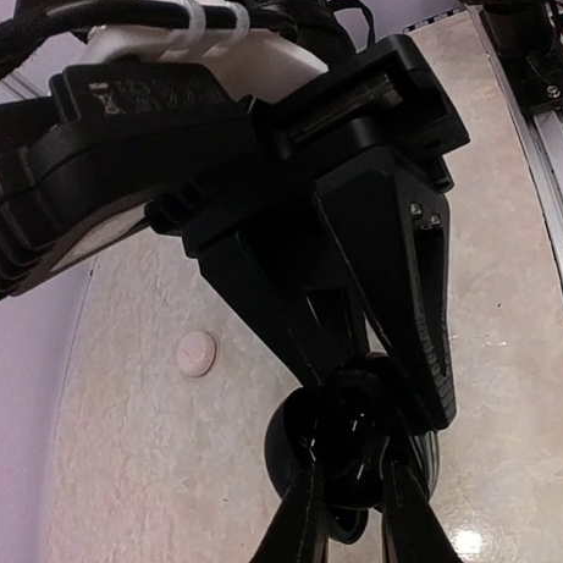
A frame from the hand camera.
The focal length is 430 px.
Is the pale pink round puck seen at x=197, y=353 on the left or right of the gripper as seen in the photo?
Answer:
left
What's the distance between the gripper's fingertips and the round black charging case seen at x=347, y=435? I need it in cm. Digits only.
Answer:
1.4
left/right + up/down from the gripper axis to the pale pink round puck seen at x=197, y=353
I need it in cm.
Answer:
left by 15.1, down by 17.0
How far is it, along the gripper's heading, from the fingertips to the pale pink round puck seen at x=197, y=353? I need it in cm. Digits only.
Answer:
27.4
